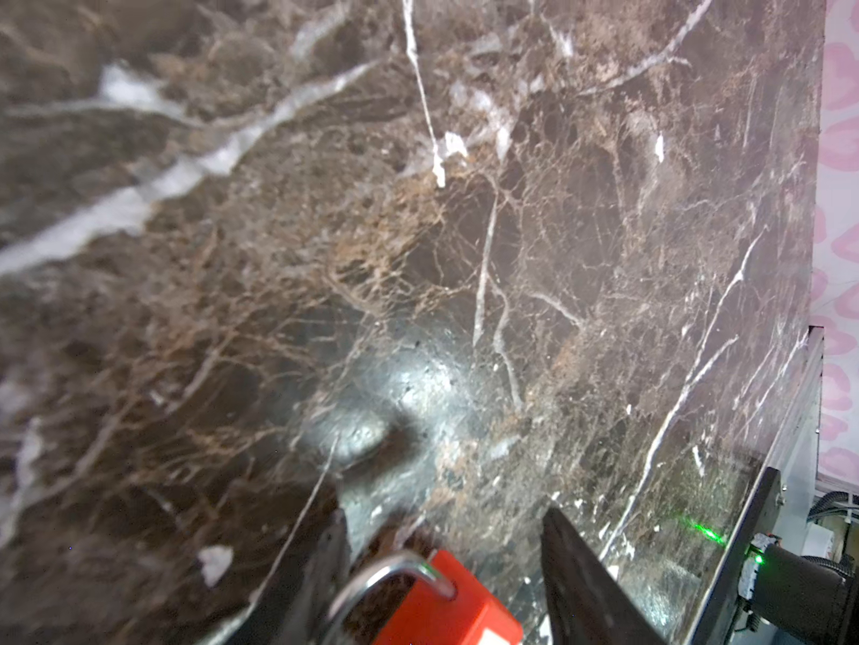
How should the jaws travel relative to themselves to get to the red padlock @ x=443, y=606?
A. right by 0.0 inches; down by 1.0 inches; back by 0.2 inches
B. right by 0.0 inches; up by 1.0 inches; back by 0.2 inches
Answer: A
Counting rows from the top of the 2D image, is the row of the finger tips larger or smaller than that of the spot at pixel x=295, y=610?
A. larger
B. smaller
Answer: B
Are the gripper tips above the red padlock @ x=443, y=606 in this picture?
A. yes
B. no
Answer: A
